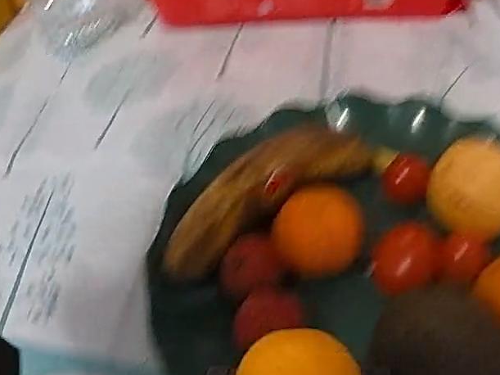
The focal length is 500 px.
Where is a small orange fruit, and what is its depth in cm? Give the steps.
Location: (320, 221)
Opposite edges: (271, 230), (363, 230)
Span in the image = 363 - 271 = 92 px
Actual span ~ 4.7 cm
Depth = focal length * actual span / span in the image = 500 * 4.7 / 92 = 25.5 cm
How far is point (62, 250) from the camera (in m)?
0.305
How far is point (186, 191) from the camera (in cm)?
28.7
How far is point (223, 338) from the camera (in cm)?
25.0
